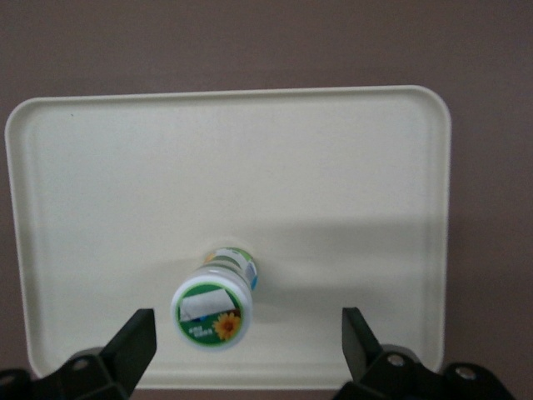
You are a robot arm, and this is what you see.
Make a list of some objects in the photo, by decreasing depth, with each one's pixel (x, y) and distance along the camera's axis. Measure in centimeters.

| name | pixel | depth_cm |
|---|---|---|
| white tray | [339, 197] | 28.7 |
| white plastic bottle | [211, 309] | 20.2 |

